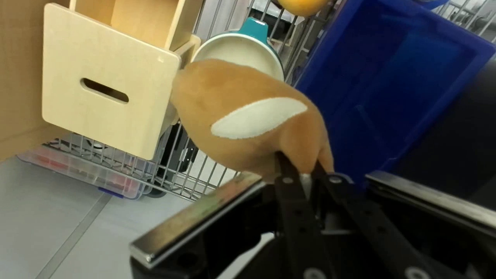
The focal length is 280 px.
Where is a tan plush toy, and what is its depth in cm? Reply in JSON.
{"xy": [250, 118], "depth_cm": 15.2}
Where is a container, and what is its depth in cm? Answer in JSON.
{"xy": [396, 59], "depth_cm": 37.3}
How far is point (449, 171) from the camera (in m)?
0.268
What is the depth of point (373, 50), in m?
0.372
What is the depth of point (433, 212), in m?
0.104
